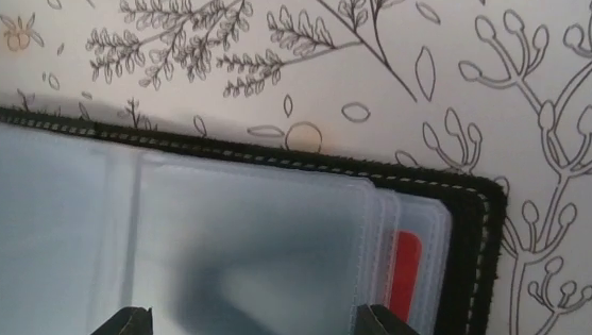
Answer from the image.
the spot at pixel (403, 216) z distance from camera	10.2 centimeters.
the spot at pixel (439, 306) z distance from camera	10.1 centimeters.
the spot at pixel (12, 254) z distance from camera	12.2 centimeters.
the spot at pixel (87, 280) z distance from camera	11.7 centimeters.
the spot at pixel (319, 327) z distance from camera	10.5 centimeters.
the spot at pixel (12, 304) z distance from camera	12.3 centimeters.
